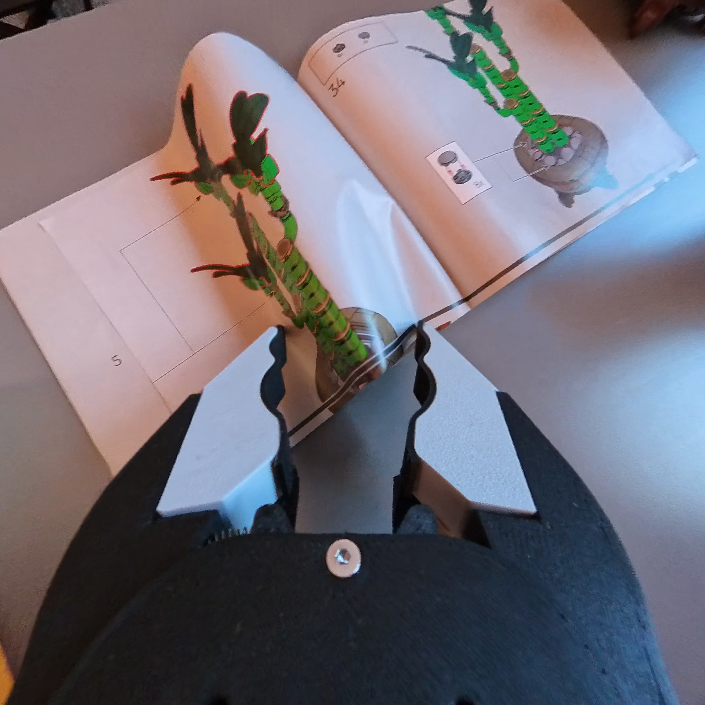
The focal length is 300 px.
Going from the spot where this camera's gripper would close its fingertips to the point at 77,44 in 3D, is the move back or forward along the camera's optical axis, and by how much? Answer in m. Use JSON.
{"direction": "forward", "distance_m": 0.026}

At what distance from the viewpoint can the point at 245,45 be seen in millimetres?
145

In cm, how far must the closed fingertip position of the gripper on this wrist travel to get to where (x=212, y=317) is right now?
7.3

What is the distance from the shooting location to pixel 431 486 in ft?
0.223

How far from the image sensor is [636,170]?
0.604 feet

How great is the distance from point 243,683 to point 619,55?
0.348 meters

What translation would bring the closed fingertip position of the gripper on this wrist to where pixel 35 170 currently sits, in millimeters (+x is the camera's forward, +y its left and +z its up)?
(11, 175, 86)

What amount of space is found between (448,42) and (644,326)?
0.213 meters

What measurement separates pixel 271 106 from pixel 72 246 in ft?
0.418

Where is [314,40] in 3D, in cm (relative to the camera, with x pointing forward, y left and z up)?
(18.8, 2.4, 19.8)

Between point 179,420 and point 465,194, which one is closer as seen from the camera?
point 179,420

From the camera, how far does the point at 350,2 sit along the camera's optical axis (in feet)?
0.636

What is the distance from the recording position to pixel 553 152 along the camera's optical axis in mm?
182

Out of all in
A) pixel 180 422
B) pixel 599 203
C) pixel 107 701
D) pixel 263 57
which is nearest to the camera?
pixel 107 701

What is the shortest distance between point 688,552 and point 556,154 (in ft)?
0.753

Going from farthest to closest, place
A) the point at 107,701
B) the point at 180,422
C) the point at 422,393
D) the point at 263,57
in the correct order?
1. the point at 263,57
2. the point at 422,393
3. the point at 180,422
4. the point at 107,701

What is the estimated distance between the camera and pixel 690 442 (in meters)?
0.159

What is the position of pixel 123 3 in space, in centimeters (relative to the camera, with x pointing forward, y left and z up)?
(18.5, 14.3, 21.8)

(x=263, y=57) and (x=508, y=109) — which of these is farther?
(x=508, y=109)

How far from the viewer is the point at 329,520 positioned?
5.64 inches

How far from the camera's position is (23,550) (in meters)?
0.134

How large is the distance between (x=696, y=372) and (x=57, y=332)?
34.3 cm

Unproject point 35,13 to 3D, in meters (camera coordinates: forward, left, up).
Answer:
(0.185, 0.199, 0.213)

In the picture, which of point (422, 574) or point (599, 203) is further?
point (599, 203)

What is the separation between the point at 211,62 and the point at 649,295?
263 mm

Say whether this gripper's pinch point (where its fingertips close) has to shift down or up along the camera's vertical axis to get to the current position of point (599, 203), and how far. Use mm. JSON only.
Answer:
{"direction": "up", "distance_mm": 75}

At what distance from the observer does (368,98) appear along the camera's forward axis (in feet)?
0.536
